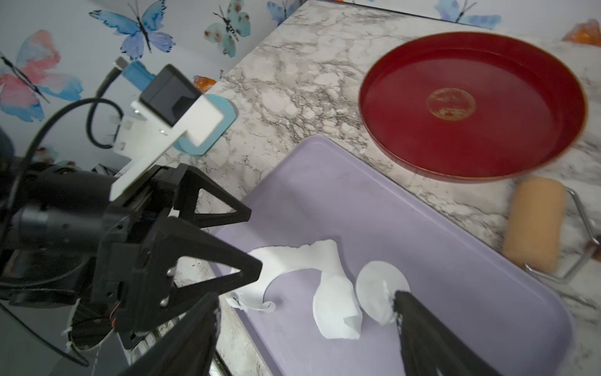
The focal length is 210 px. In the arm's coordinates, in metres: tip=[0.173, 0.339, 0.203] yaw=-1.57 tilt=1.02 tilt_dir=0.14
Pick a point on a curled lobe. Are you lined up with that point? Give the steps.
Curled lobe: at (334, 299)
Where the gripper would land if lowered vertically: (336, 316)
Error right in the picture: about -0.002 m
Error up in the picture: about 0.017 m
Picture right, in the arm's axes = (cos(yaw), sin(yaw)) = (cos(-1.57), sin(-1.57)) = (0.001, -1.000)
Picture up, in the arm's axes = (-sin(yaw), cos(yaw)) = (1.000, 0.001)
Move = error right * picture right + error up * picture up = -0.002 * (0.001, -1.000) + 0.017 * (1.000, 0.001) = (0.017, 0.002) m
Goal = tip + move = (0.173, 0.339) + (0.017, 0.002) = (0.190, 0.341) m
Distance to move = sqrt(0.017^2 + 0.002^2) = 0.017 m
Lined up (within 0.02 m)? 0.017 < 0.02, so yes
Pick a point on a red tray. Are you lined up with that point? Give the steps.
Red tray: at (471, 107)
Where the gripper would land if lowered vertically: (336, 316)
Error right in the picture: about 0.240 m
Error up in the picture: about 0.278 m
Picture right, in the arm's axes = (cos(yaw), sin(yaw)) = (cos(-1.57), sin(-1.57)) = (0.001, -1.000)
Picture up, in the arm's axes = (-sin(yaw), cos(yaw)) = (1.000, 0.001)
Move = error right * picture right + error up * picture up = 0.240 * (0.001, -1.000) + 0.278 * (1.000, 0.001) = (0.278, -0.240) m
Goal = tip + move = (0.173, 0.339) + (0.278, -0.240) = (0.451, 0.099) m
Distance to move = sqrt(0.278^2 + (-0.240)^2) = 0.367 m
Lined up (within 0.02 m)? 0.367 >= 0.02, so no
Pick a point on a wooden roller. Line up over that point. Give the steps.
Wooden roller: at (533, 224)
Where the gripper would land if lowered vertically: (336, 316)
Error right in the picture: about 0.219 m
Error up in the picture: about 0.080 m
Picture right, in the arm's axes = (cos(yaw), sin(yaw)) = (cos(-1.57), sin(-1.57)) = (0.001, -1.000)
Picture up, in the arm's axes = (-sin(yaw), cos(yaw)) = (1.000, 0.001)
Move = error right * picture right + error up * picture up = 0.219 * (0.001, -1.000) + 0.080 * (1.000, 0.001) = (0.080, -0.219) m
Goal = tip + move = (0.173, 0.339) + (0.080, -0.219) = (0.253, 0.120) m
Distance to move = sqrt(0.080^2 + (-0.219)^2) = 0.233 m
Lined up before moving (within 0.02 m)? 0.233 >= 0.02, so no
